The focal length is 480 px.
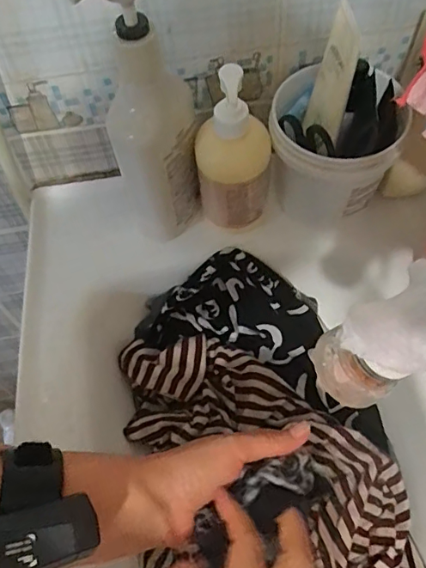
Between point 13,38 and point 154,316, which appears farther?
point 154,316

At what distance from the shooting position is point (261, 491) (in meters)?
0.315

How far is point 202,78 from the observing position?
19.12 inches

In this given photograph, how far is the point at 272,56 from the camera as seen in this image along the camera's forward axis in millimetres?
471

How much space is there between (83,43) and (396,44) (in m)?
0.302

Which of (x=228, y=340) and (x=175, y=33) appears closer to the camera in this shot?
(x=175, y=33)

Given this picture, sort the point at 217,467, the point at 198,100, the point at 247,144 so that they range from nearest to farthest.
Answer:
the point at 217,467 < the point at 247,144 < the point at 198,100

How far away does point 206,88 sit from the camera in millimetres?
494

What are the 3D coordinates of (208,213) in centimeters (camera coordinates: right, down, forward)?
(-0.5, -7.3, 49.9)

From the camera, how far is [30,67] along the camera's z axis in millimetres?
457

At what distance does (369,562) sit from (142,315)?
0.334 metres

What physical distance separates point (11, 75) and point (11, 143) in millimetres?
90

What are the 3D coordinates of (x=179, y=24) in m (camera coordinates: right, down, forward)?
(-0.031, -0.234, 0.433)

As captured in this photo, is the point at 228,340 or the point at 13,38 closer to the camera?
the point at 13,38

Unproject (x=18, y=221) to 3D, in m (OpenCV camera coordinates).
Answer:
(-0.258, -0.083, 0.640)

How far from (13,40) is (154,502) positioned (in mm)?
406

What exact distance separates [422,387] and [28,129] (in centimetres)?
47.6

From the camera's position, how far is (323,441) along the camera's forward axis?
48.8 centimetres

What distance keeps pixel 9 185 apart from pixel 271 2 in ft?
1.181

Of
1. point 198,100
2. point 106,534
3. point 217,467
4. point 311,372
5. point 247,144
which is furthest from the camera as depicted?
point 311,372

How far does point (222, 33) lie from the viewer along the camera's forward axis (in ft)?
1.467

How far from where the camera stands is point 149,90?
38.3 cm

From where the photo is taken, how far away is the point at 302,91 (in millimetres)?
473
